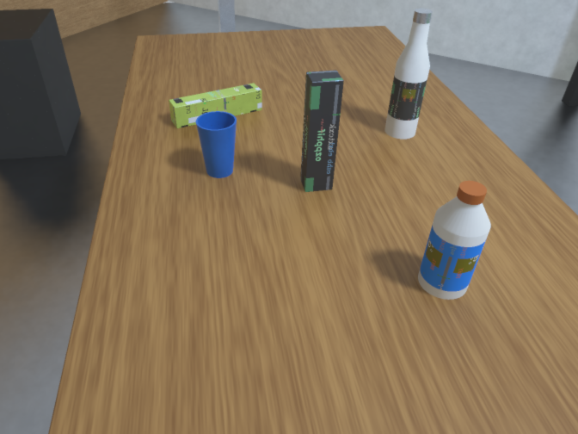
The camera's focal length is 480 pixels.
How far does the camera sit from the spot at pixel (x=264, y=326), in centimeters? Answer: about 58.5 centimetres
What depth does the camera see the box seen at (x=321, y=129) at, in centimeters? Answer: about 73.4 centimetres
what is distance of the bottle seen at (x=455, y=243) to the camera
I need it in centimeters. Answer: about 57.3 centimetres
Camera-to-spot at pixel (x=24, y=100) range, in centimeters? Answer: about 230.2 centimetres
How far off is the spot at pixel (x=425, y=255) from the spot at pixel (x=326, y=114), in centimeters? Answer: about 25.2 centimetres
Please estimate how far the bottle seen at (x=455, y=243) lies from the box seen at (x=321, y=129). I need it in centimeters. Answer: about 27.3 centimetres
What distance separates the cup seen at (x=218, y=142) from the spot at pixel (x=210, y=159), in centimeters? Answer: about 4.0 centimetres
